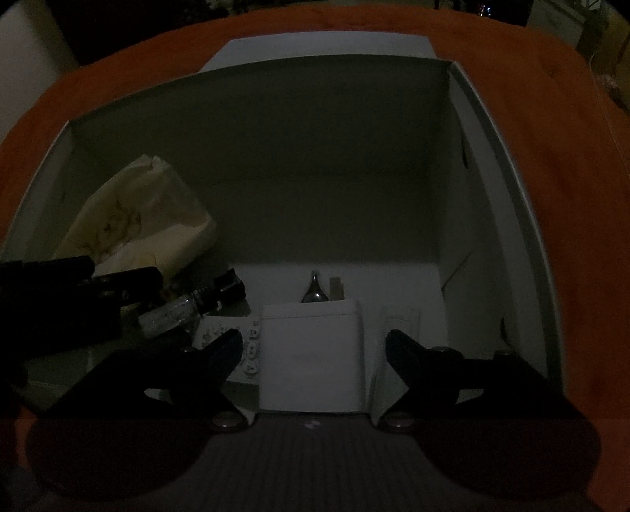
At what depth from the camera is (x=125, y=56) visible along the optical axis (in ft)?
1.996

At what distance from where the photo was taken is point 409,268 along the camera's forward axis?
23.5cm

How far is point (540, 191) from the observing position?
0.820ft

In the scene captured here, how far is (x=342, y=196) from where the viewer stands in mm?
272

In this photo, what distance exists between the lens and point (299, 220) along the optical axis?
26.6 centimetres

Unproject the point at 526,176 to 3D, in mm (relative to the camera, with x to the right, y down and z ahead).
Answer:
(259, -90, 260)

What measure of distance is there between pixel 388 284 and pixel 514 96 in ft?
1.337

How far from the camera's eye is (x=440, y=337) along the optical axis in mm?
206

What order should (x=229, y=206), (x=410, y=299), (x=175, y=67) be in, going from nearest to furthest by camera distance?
(x=410, y=299) < (x=229, y=206) < (x=175, y=67)

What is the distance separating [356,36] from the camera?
0.370 m

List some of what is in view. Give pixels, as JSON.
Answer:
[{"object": "white rectangular box", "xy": [315, 355]}, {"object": "remote control", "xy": [251, 350]}]

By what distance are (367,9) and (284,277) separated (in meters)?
0.718

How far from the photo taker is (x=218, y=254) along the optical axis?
26.1 centimetres

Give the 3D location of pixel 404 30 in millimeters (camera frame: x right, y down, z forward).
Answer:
(208, -468, 451)

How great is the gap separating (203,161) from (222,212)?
0.188 ft

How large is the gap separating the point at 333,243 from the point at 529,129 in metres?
0.343

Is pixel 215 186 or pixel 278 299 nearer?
pixel 278 299
